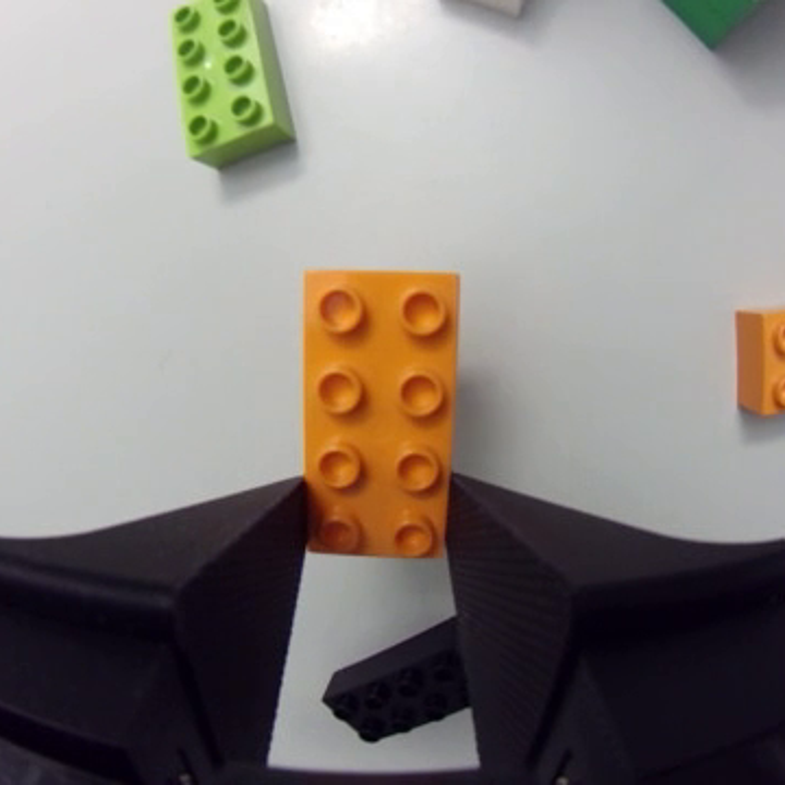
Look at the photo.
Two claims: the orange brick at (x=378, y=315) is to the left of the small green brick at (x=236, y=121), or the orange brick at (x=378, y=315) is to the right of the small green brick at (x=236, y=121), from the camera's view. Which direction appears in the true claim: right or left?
Right
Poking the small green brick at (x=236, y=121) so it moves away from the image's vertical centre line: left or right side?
Right
